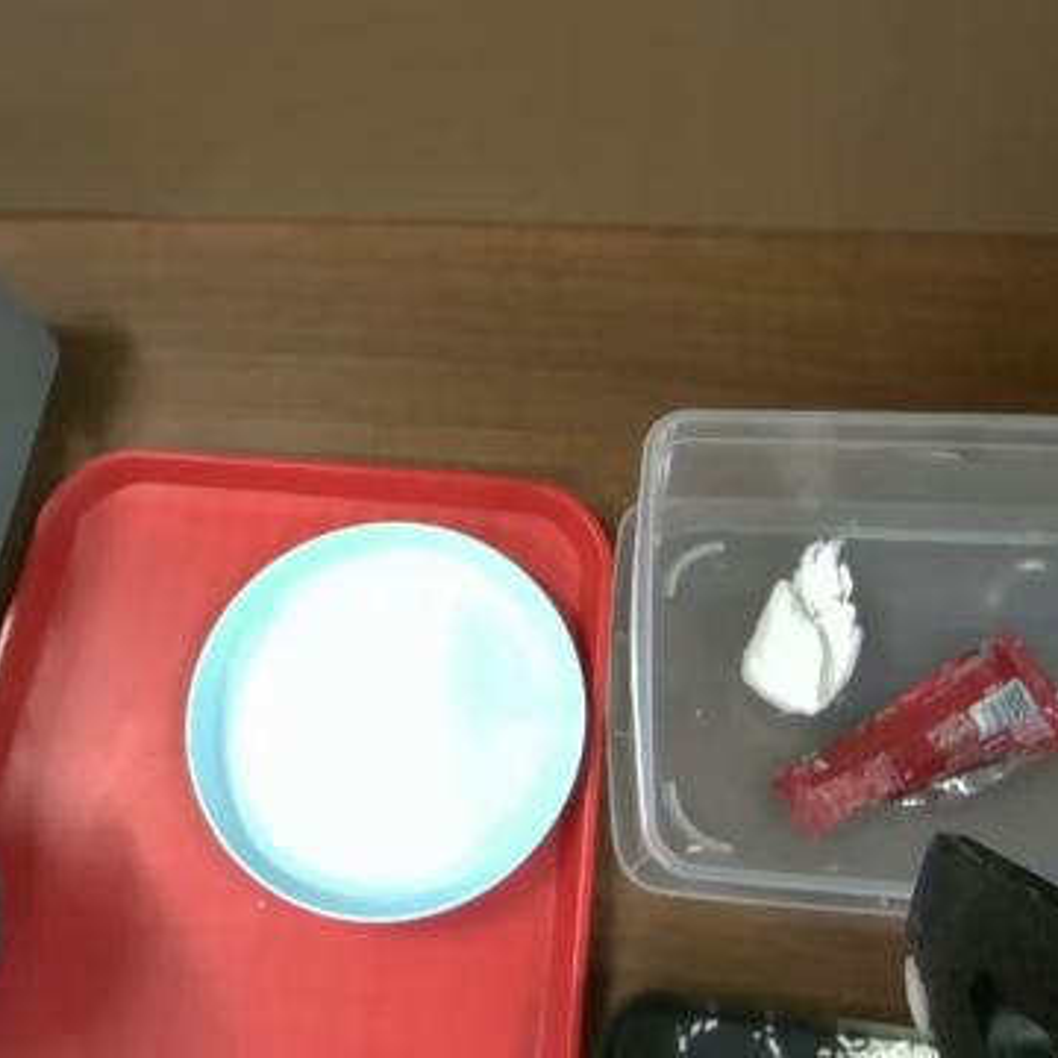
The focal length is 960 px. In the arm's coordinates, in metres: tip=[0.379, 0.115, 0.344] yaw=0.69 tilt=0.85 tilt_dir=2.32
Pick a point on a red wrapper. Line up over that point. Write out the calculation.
Red wrapper: at (980, 715)
Spot straight below the gripper: (507, 933)
Offset right in the image ≈ 0.209 m
Offset up in the image ≈ 0.088 m
Image right, in the arm's axes = (cos(yaw), sin(yaw)) = (cos(0.69), sin(0.69)) = (0.771, 0.637)
Image up, in the arm's axes = (-sin(yaw), cos(yaw)) = (-0.637, 0.771)
Move = offset right × image right + offset up × image up = 0.209 × (0.771, 0.637) + 0.088 × (-0.637, 0.771) = (0.105, 0.201) m
New position = tip + move = (0.379, 0.115) + (0.105, 0.201) = (0.484, 0.316) m
Distance to move = √(0.105² + 0.201²) = 0.227 m
Lined up to begin with (within 0.02 m)? 0.227 ≥ 0.02, so no
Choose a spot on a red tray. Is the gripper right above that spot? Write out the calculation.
Red tray: at (171, 965)
Spot straight below the gripper: (507, 933)
Offset right in the image ≈ -0.149 m
Offset up in the image ≈ -0.014 m
Image right, in the arm's axes = (cos(yaw), sin(yaw)) = (cos(0.69), sin(0.69)) = (0.771, 0.637)
Image up, in the arm's axes = (-sin(yaw), cos(yaw)) = (-0.637, 0.771)
Move = offset right × image right + offset up × image up = -0.149 × (0.771, 0.637) + (-0.014) × (-0.637, 0.771) = (-0.106, -0.106) m
New position = tip + move = (0.379, 0.115) + (-0.106, -0.106) = (0.273, 0.009) m
Distance to move = √((-0.106)² + (-0.106)²) = 0.150 m
Lined up (within 0.02 m)? 0.150 ≥ 0.02, so no
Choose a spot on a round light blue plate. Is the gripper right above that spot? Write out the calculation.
Round light blue plate: at (386, 695)
Spot straight below the gripper: (507, 933)
Offset right in the image ≈ -0.056 m
Offset up in the image ≈ 0.106 m
Image right, in the arm's axes = (cos(yaw), sin(yaw)) = (cos(0.69), sin(0.69)) = (0.771, 0.637)
Image up, in the arm's axes = (-sin(yaw), cos(yaw)) = (-0.637, 0.771)
Move = offset right × image right + offset up × image up = -0.056 × (0.771, 0.637) + 0.106 × (-0.637, 0.771) = (-0.111, 0.046) m
New position = tip + move = (0.379, 0.115) + (-0.111, 0.046) = (0.268, 0.161) m
Distance to move = √((-0.111)² + 0.046²) = 0.120 m
Lined up (within 0.02 m)? 0.120 ≥ 0.02, so no
